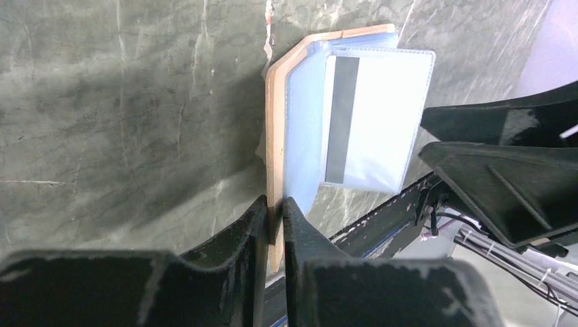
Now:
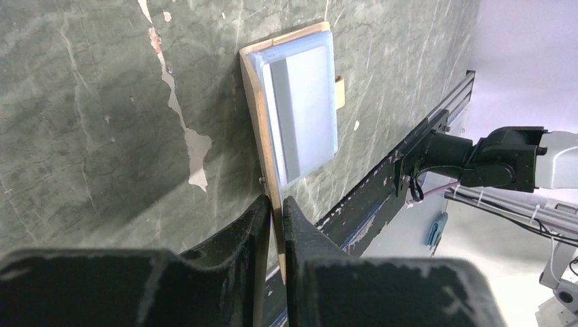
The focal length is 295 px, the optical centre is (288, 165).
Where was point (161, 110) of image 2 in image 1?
[254, 76]
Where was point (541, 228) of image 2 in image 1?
[549, 293]
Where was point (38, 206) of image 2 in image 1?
[138, 135]
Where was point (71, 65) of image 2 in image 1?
[202, 15]
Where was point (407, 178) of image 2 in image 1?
[430, 209]
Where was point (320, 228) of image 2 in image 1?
[344, 235]
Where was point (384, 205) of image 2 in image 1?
[403, 230]
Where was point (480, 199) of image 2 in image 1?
[489, 251]
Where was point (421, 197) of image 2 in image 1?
[436, 231]
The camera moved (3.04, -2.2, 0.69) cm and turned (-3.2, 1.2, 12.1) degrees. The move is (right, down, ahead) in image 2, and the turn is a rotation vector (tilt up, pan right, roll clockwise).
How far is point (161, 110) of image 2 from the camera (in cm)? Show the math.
In image 1: (254, 76)
Lens distortion: small
Corrected for the turn = (254, 76) rotated by (3.2, -1.2, -12.1) degrees = (227, 68)
Parallax in x = 227 - 161 = 66 px
Pixels from centre = 227 - 288 = -61 px
Depth = (focal length * move right - pixels from centre * move ahead) / parallax = (295 * 3.04 - (-61) * 0.69) / 66 = (896.8 - (-42.09)) / 66 = 938.89 / 66 = 14.2 cm
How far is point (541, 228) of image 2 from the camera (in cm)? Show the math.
In image 1: (549, 293)
Lens distortion: small
Corrected for the turn = (549, 293) rotated by (3.2, -1.2, -12.1) degrees = (552, 218)
Parallax in x = 552 - 541 = 11 px
Pixels from centre = 552 - 288 = 264 px
Depth = (focal length * move right - pixels from centre * move ahead) / parallax = (295 * 3.04 - 264 * 0.69) / 11 = (896.8 - 182.16) / 11 = 714.64 / 11 = 65.0 cm
